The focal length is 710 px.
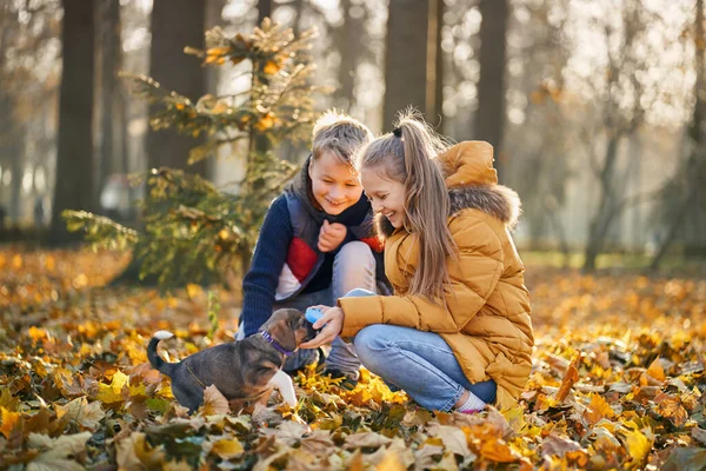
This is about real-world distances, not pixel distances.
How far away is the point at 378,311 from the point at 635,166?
139 feet

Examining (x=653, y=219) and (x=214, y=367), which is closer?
(x=214, y=367)

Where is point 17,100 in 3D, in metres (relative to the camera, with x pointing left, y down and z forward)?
(13.65, -5.48, 29.03)

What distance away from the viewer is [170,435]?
2699 mm

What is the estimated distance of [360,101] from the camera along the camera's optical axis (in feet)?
80.9

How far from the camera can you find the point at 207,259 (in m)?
5.74

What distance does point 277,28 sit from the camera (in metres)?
5.35

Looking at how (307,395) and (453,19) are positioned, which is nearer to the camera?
(307,395)

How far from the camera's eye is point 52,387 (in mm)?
3475

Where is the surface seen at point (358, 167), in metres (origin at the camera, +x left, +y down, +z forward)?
(-0.03, -0.33, 3.46)

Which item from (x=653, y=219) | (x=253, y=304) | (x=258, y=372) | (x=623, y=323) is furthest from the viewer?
(x=653, y=219)

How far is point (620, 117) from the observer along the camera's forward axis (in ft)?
61.9

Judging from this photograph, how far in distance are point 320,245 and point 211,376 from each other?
3.94 feet

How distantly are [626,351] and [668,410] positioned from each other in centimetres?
162

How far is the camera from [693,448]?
9.47 ft

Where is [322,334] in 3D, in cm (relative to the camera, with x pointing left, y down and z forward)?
(14, 46, 330)

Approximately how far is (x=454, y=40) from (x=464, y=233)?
19.5 metres

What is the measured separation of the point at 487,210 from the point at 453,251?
264 millimetres

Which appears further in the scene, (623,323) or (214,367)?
(623,323)

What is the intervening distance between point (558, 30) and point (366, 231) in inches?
727

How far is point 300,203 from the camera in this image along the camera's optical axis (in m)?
4.17

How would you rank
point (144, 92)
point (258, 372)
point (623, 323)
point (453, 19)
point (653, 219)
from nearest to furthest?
point (258, 372), point (144, 92), point (623, 323), point (453, 19), point (653, 219)

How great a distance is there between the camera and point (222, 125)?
5516 mm
